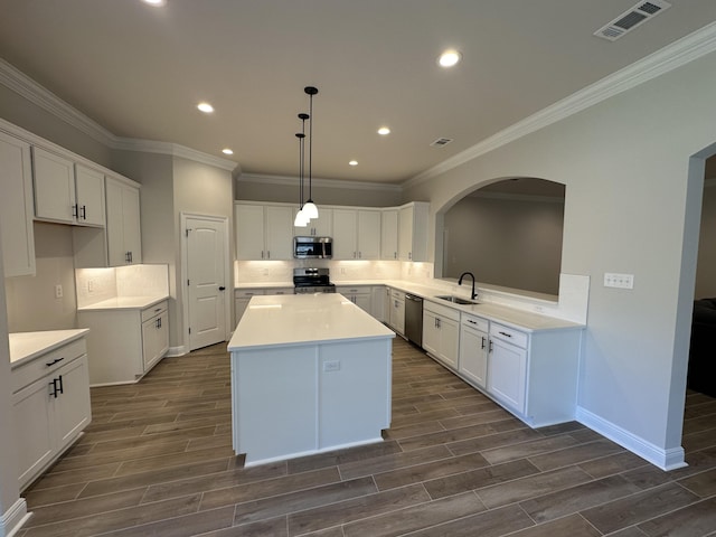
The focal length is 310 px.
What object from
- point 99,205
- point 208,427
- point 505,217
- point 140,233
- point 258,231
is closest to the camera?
point 208,427

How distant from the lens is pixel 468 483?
206 cm

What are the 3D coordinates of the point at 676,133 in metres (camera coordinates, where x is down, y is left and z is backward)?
(-0.93, -2.20, -2.12)

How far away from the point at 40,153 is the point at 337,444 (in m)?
3.29

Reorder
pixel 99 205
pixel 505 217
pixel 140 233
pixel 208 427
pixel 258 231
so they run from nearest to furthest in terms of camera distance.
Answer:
1. pixel 208 427
2. pixel 99 205
3. pixel 140 233
4. pixel 258 231
5. pixel 505 217

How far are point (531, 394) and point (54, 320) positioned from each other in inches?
180

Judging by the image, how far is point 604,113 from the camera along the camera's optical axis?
2553 millimetres

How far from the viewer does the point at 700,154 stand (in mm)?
2059

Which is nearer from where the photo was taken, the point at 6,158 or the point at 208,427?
the point at 6,158

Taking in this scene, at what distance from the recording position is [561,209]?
7602 mm

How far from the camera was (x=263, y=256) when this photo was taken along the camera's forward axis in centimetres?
557

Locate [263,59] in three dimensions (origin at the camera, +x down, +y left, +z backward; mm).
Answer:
(-1531, 693, -2248)

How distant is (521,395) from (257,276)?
4.71m

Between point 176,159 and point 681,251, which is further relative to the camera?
point 176,159

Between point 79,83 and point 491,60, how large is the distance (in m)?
3.36

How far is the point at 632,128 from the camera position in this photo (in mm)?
2371

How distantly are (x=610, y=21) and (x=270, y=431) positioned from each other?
3462mm

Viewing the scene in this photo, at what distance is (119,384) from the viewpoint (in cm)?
345

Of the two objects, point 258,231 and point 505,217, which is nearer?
point 258,231

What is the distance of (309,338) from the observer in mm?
2246

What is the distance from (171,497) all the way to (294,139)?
3.64m

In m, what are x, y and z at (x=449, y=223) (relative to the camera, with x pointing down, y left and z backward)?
(-1.01, -2.04, -6.85)

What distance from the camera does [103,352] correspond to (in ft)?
11.1
